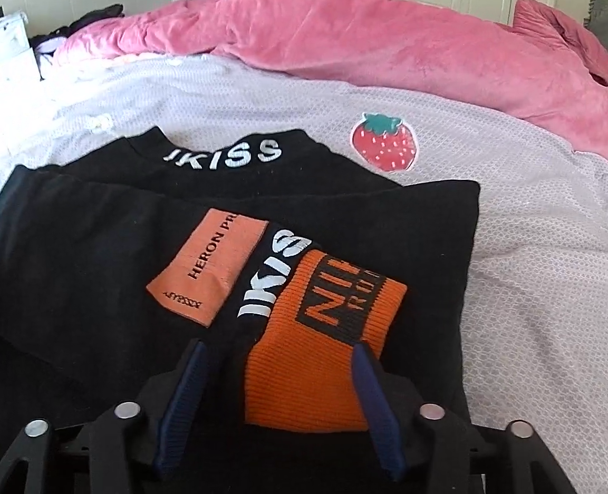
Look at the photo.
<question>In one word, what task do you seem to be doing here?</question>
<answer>Folding</answer>
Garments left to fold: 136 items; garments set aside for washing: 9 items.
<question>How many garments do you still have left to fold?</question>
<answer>You have 136 garments left to fold.</answer>
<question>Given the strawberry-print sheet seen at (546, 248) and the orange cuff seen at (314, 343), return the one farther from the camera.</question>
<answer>the strawberry-print sheet</answer>
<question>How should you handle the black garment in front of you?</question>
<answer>Grip the fabric gently and smooth out wrinkles.</answer>
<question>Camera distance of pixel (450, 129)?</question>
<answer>approximately 29.2 cm</answer>
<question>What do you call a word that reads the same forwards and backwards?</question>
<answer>A palindrome</answer>
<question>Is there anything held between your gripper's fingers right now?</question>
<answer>No, your gripper's fingers are open and don't appear to be holding anything.</answer>
